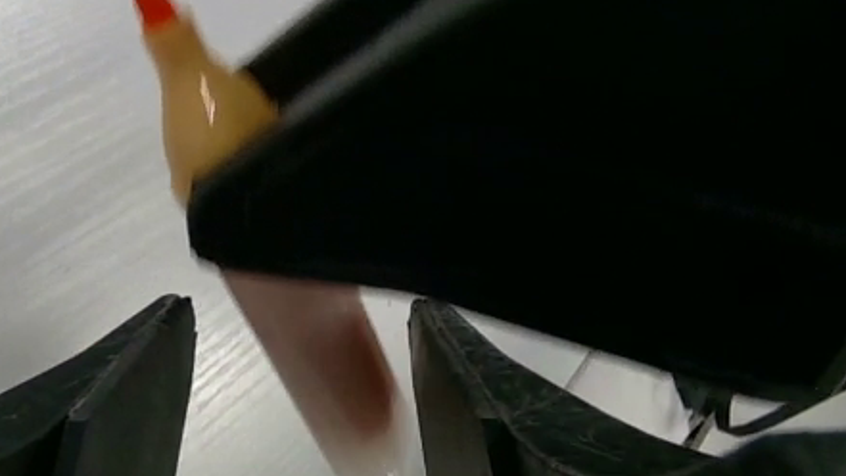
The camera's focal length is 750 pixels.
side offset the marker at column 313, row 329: 0.3 cm right
